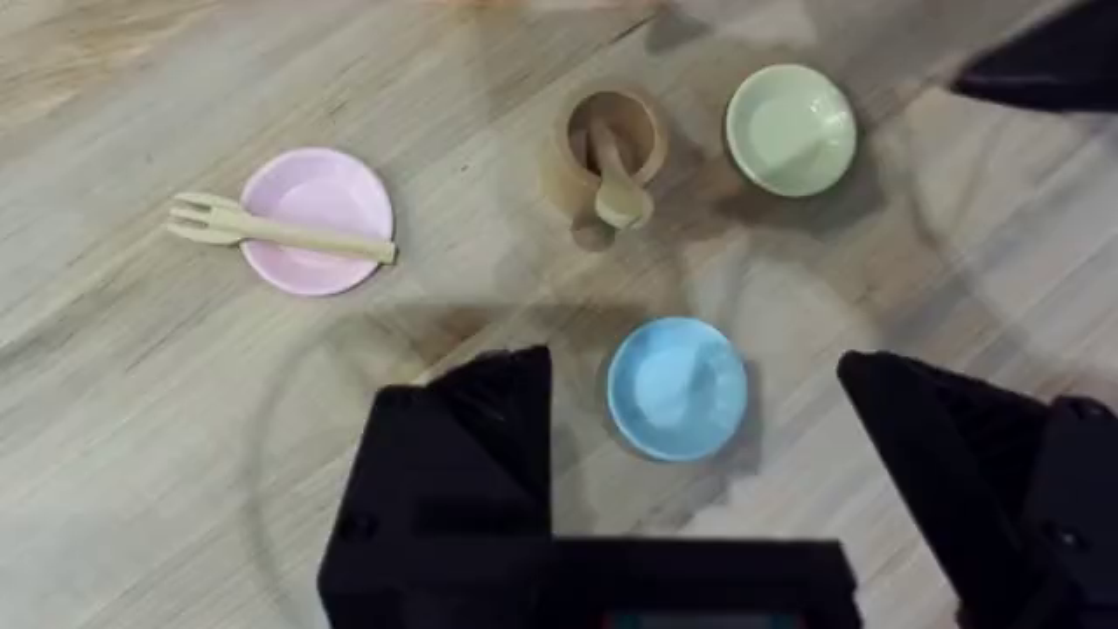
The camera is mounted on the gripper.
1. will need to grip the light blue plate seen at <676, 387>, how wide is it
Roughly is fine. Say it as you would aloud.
Seventy-eight millimetres
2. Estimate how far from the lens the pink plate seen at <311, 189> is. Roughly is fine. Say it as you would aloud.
Three hundred forty-two millimetres
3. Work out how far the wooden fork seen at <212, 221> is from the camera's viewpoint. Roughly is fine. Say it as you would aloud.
Three hundred twenty-one millimetres
